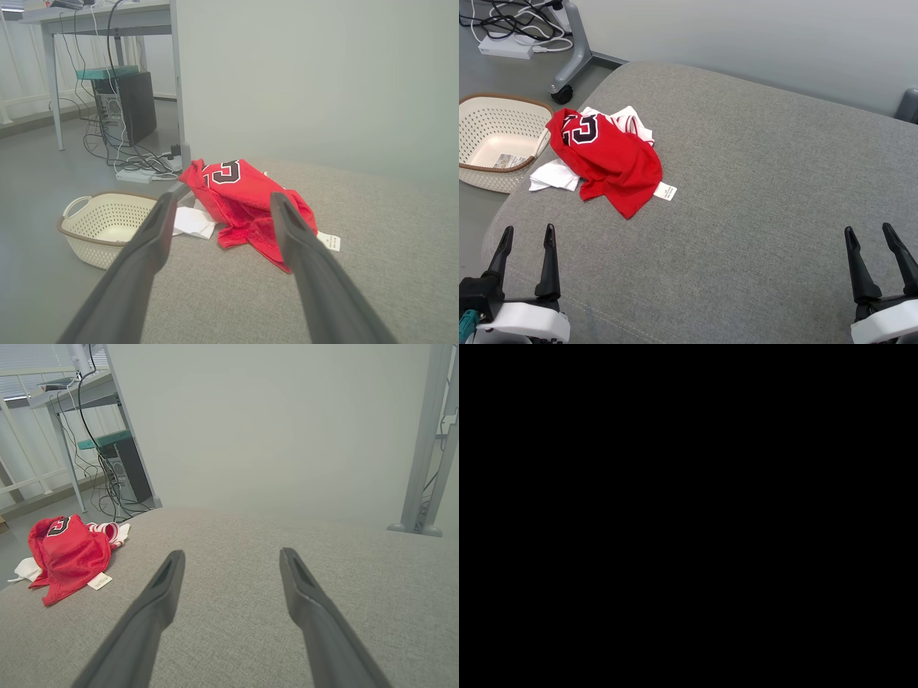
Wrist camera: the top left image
From this vantage point, how far off is point (433,104)? Round it. Answer in a sentence.
The distance from the camera to point (433,104) is 63 centimetres.
Judge whether the black computer tower at pixel (131,107) lies more than 70 centimetres away from the camera. Return a boolean.
True
Could you estimate how far the grey desk at pixel (137,22) is from the camera? Round it. Answer in a sentence.
The range from the camera to the grey desk at pixel (137,22) is 90 centimetres.
Give me the range from the camera to point (359,47). Round it. Answer in a sentence.
Point (359,47) has a depth from the camera of 65 centimetres.
How far is the black computer tower at pixel (131,107) from the grey desk at pixel (137,22)? Round it. Answer in a sentence.
The black computer tower at pixel (131,107) and the grey desk at pixel (137,22) sit about 71 centimetres from each other.
